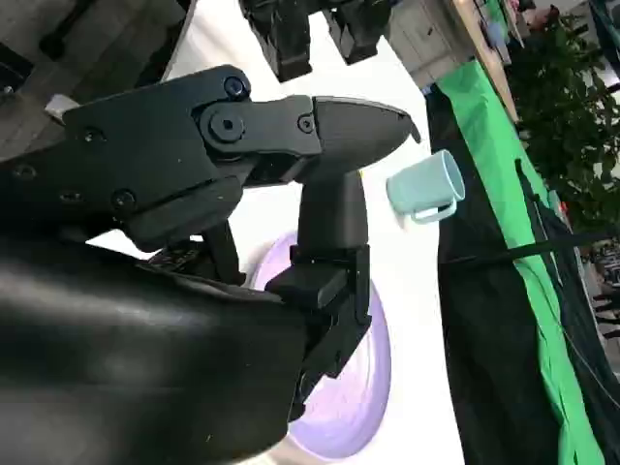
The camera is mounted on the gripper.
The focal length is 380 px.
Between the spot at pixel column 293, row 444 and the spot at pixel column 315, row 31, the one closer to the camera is the spot at pixel column 293, row 444.
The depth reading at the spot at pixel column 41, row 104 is eighty centimetres.
